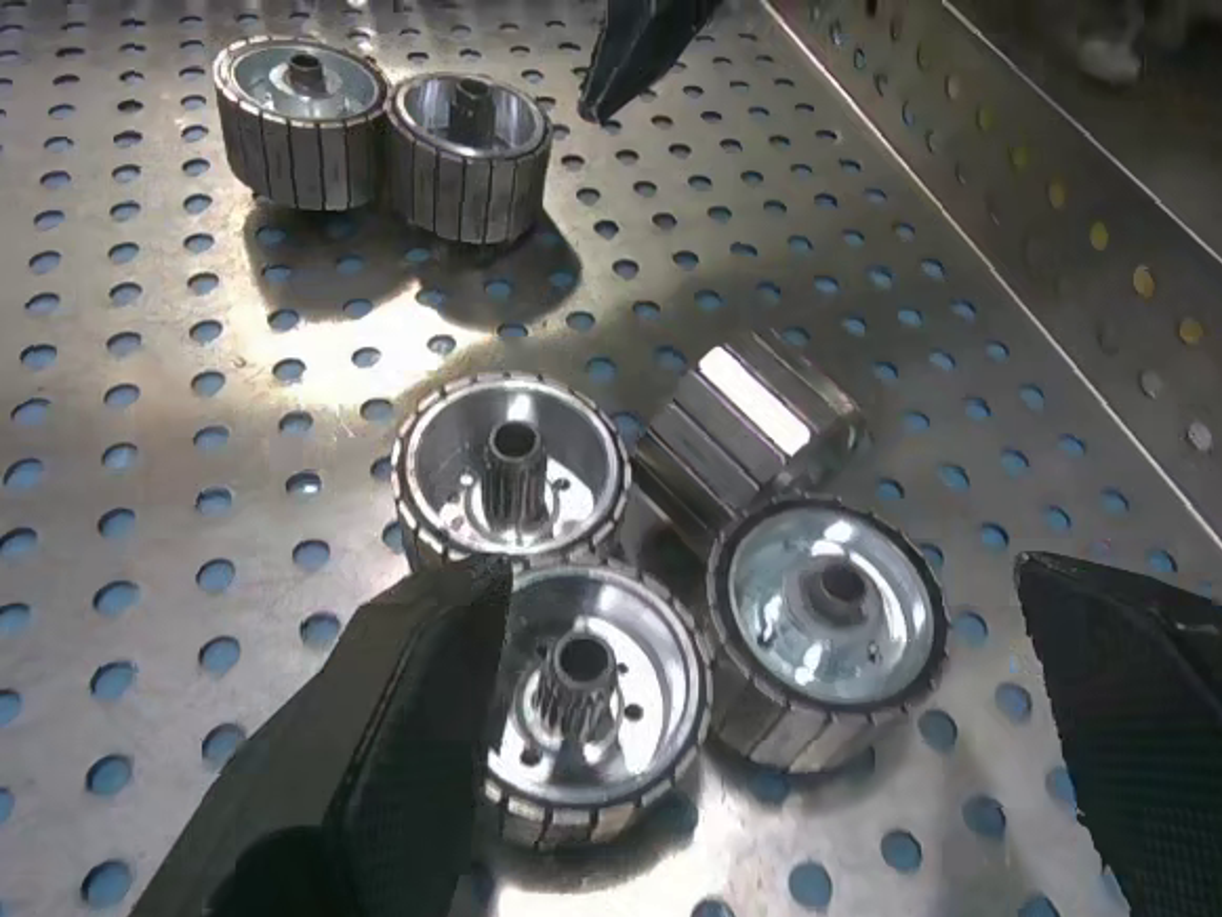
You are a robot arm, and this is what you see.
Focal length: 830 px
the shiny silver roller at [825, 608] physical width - 1.4 inches.
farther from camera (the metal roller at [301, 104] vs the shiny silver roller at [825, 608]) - The metal roller.
